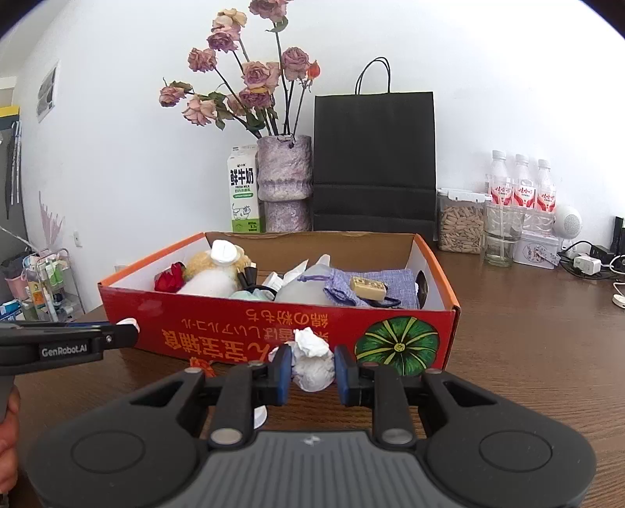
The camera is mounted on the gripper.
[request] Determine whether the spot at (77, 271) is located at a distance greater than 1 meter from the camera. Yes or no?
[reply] yes
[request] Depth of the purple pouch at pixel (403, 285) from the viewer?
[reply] Somewhere near 0.292 meters.
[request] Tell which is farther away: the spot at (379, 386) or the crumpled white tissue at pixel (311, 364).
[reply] The crumpled white tissue at pixel (311, 364) is further.
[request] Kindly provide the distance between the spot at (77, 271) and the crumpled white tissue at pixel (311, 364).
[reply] It's about 1.763 meters.
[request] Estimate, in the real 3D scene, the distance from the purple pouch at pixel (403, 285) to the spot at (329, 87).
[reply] Best guess: 0.559 meters.
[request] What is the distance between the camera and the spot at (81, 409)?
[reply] The spot at (81, 409) sits about 0.171 meters away.
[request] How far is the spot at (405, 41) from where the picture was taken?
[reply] The depth is 0.483 meters.
